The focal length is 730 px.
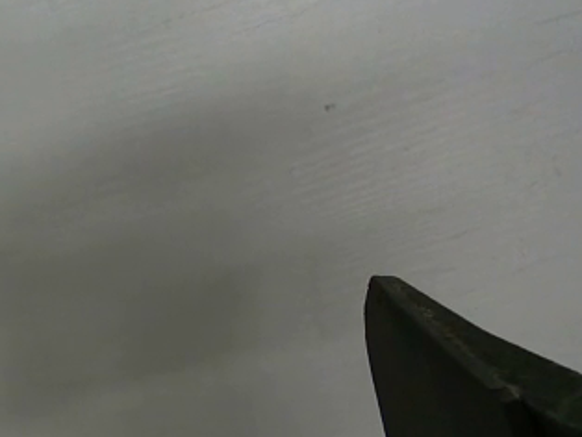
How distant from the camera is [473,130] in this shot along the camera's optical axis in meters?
0.23

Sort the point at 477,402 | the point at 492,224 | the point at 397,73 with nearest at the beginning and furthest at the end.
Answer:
the point at 477,402, the point at 397,73, the point at 492,224

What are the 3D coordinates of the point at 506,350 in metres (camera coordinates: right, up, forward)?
(0.029, -0.018, 0.106)

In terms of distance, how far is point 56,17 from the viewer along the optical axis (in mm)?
195

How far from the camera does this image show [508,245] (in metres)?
0.24

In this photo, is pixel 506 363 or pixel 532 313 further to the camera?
pixel 532 313

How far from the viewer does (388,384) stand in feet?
0.45

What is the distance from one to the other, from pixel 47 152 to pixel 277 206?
0.07m

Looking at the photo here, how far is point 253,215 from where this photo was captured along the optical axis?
0.22 m

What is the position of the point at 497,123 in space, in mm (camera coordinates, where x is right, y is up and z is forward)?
(61, 29, 228)

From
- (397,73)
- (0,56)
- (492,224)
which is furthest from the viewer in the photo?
(492,224)

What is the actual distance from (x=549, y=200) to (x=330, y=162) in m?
0.07

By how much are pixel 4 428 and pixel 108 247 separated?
0.07 metres

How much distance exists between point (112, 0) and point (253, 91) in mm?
47

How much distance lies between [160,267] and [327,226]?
2.09 inches

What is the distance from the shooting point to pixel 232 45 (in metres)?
0.21

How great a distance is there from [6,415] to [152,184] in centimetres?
9.3

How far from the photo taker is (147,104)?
207 mm

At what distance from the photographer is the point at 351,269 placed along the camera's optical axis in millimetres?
235

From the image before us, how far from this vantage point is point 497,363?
0.327 ft

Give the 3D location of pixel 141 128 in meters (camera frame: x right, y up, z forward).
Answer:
(-0.044, 0.026, 0.209)

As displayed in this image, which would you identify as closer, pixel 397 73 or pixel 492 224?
pixel 397 73

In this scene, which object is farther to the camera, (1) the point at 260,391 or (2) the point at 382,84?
(1) the point at 260,391
